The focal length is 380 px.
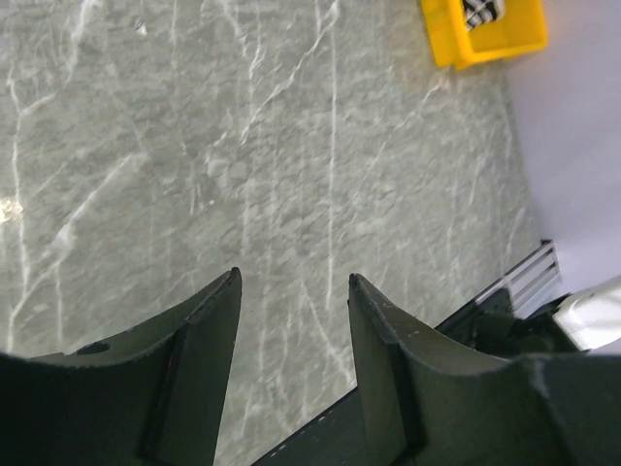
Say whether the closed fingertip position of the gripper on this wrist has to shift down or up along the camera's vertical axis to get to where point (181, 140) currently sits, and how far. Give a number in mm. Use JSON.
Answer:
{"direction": "up", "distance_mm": 104}

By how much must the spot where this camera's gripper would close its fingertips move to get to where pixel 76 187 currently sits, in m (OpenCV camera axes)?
(-0.177, -0.055, 0.146)

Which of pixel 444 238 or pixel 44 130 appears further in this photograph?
pixel 444 238

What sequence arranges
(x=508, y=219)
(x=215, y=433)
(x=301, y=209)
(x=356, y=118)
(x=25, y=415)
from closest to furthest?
1. (x=25, y=415)
2. (x=215, y=433)
3. (x=301, y=209)
4. (x=356, y=118)
5. (x=508, y=219)

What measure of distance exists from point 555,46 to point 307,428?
0.697 m

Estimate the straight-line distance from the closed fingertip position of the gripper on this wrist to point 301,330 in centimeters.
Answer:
27.3

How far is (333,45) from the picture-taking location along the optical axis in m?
0.446

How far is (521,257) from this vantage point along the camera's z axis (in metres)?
0.675

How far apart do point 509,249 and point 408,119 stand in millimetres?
310

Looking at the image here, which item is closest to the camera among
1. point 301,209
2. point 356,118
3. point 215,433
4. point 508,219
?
point 215,433

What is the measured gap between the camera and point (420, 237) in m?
0.522

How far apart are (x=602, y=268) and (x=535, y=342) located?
0.338 m

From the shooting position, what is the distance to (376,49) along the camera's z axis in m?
0.487

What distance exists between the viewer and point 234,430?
36.2 centimetres

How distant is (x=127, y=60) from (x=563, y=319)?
21.12 inches

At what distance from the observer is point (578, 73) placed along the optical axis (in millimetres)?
609

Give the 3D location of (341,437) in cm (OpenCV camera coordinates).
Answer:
(3.6, 23.0, 43.0)

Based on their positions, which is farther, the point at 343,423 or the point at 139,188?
the point at 343,423

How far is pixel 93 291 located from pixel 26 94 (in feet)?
0.511

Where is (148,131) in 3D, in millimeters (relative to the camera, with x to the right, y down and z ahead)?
(-139, -90, 327)

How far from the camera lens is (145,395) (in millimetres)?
65

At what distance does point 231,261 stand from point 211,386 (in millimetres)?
263

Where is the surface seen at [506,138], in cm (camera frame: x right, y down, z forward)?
(34.5, -17.0, 66.0)

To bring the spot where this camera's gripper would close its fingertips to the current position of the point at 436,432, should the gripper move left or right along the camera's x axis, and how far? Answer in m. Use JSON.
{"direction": "right", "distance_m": 0.025}

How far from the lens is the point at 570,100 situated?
0.629m

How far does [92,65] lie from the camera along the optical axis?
0.998ft

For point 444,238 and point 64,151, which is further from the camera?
point 444,238
